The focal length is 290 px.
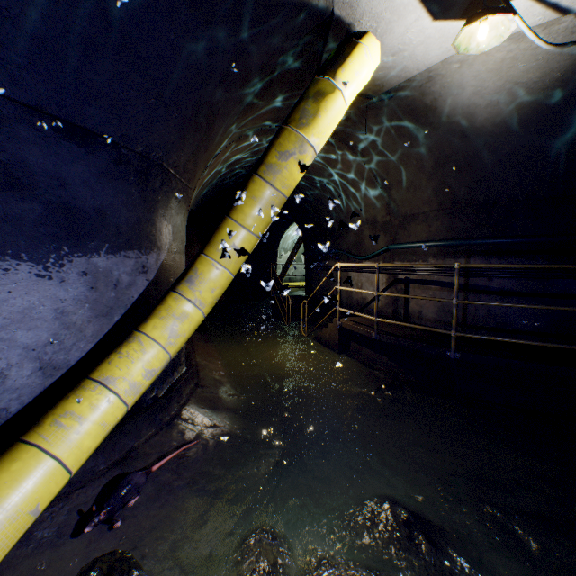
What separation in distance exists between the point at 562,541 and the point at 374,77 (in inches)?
202

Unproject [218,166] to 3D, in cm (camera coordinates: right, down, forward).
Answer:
(-149, -260, 614)

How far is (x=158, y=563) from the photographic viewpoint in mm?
1970

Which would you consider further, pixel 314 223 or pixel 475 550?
pixel 314 223

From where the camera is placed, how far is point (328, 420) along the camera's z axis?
409cm

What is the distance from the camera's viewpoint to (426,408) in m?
4.38

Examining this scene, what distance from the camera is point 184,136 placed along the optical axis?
126 inches

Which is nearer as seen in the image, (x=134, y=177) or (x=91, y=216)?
(x=91, y=216)

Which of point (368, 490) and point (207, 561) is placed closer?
point (207, 561)

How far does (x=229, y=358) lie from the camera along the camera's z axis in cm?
619

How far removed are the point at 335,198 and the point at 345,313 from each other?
11.1ft

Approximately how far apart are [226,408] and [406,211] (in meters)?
5.11

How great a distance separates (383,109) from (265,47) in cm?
239

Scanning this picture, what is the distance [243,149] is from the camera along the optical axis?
620 cm

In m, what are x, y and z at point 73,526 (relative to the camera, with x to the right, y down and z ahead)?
(-1.50, 1.67, 2.01)

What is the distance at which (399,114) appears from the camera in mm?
4711

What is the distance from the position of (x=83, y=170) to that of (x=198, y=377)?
10.3 feet

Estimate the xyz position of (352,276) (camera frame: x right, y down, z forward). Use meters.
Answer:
(1.85, -0.32, 8.27)

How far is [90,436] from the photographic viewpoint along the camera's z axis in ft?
6.19

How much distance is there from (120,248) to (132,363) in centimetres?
108

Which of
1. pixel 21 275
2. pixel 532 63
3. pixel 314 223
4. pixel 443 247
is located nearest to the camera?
pixel 21 275

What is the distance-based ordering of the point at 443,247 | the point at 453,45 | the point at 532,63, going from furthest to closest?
the point at 443,247 > the point at 532,63 > the point at 453,45

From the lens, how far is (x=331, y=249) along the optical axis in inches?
358
